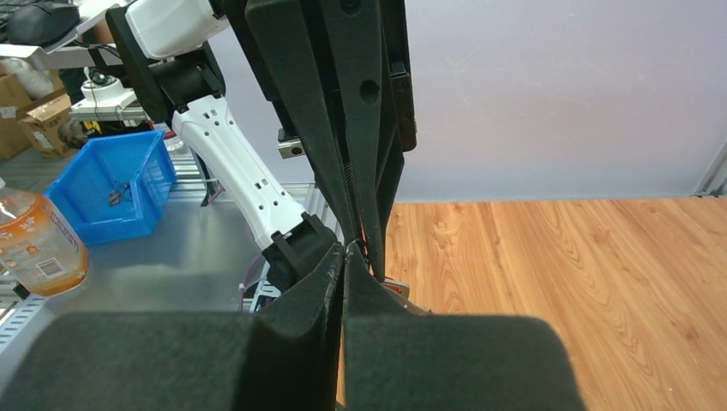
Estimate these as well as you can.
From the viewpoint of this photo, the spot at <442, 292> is 55.0 cm away.
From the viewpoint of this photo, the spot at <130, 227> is 66.5 cm away.
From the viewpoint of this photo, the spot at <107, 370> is 3.0 cm away.
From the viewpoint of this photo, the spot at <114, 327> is 3.3 cm away.
